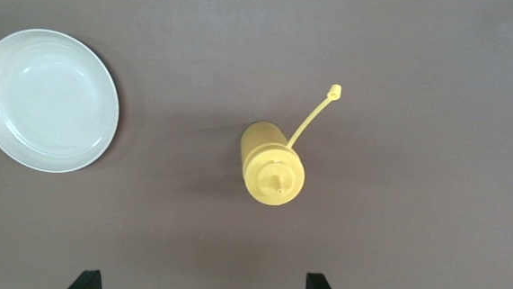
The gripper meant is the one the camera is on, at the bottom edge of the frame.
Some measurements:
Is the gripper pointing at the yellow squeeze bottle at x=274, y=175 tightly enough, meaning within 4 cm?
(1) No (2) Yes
(1) No
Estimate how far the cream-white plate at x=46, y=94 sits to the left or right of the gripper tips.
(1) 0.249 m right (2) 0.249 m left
(2) 0.249 m left
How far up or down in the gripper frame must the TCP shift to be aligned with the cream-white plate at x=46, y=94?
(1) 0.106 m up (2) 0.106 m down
(1) 0.106 m up
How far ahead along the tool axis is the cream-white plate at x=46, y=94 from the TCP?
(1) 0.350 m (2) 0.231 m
(1) 0.350 m
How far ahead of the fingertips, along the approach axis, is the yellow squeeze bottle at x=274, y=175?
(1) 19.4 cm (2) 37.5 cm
(1) 19.4 cm
